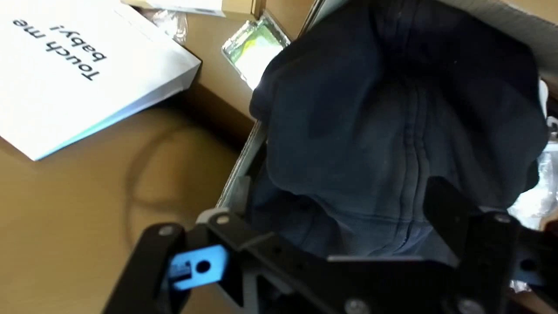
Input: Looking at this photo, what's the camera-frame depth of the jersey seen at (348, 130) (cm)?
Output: The jersey seen at (348, 130) is at a depth of 26.1 centimeters.
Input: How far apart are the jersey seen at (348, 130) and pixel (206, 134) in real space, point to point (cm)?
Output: distance from the jersey seen at (348, 130) to pixel (206, 134) is roughly 36.4 centimeters
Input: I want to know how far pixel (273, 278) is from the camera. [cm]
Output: Pixel (273, 278) appears at a camera distance of 8.7 centimeters.
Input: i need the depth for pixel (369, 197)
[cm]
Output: Pixel (369, 197) is at a depth of 26.6 centimeters.
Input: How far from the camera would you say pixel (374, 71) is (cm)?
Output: The photo places pixel (374, 71) at a depth of 29.3 centimeters.
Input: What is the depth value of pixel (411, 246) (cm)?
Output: The depth of pixel (411, 246) is 27.8 centimeters.
